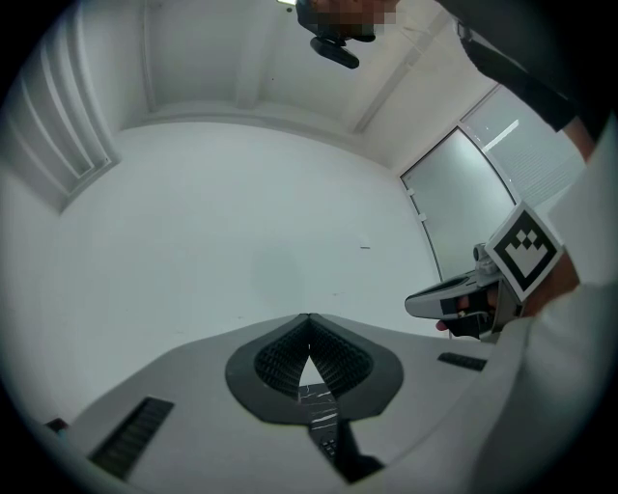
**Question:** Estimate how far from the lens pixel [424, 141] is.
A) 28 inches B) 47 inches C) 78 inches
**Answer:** B) 47 inches

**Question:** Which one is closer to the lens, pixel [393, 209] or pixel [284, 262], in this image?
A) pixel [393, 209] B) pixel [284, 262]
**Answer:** B) pixel [284, 262]

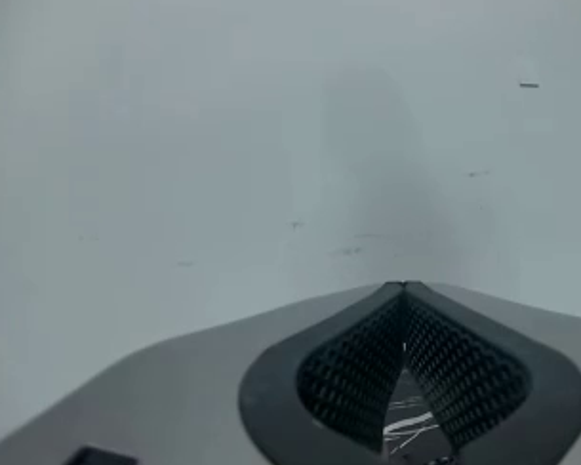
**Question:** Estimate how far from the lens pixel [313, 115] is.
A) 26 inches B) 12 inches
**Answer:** A) 26 inches

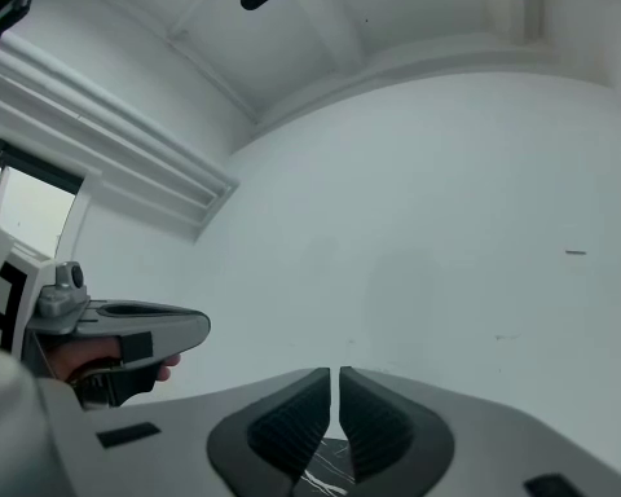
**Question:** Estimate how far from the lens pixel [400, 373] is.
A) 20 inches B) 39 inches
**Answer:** A) 20 inches

